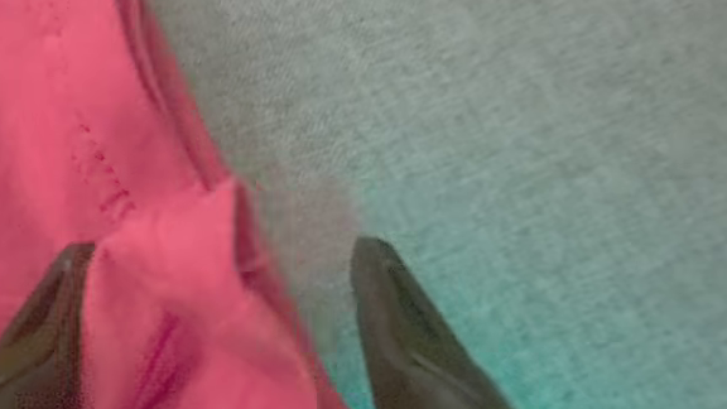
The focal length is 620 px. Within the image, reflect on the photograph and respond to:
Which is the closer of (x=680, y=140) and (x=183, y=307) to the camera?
(x=183, y=307)

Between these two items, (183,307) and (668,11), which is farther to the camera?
(668,11)

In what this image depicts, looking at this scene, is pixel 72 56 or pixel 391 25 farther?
pixel 391 25

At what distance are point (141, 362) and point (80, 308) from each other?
0.039ft

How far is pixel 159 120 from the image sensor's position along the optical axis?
0.317ft

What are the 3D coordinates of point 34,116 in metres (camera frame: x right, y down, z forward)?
(-0.055, -0.015, 0.096)

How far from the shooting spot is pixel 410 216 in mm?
115

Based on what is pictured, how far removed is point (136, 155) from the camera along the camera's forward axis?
0.314 feet

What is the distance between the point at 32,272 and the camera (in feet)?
0.31

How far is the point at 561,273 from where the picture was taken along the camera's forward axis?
0.12 metres

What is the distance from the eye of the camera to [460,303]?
11.2 centimetres

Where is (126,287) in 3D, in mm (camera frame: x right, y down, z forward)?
(-34, 12, 87)

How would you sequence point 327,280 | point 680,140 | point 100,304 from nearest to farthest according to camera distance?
point 100,304 < point 327,280 < point 680,140

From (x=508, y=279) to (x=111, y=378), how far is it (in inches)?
2.69

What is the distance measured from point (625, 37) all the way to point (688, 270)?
0.05 meters

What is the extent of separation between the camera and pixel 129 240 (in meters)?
0.09

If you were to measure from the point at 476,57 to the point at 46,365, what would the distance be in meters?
0.10

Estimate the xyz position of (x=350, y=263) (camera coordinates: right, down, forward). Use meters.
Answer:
(-0.002, 0.010, 0.106)

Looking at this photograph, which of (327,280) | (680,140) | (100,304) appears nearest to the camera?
(100,304)

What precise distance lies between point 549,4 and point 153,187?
0.289ft

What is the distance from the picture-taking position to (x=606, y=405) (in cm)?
11.2

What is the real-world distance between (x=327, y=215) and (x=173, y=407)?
0.04m

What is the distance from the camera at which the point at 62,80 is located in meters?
0.10
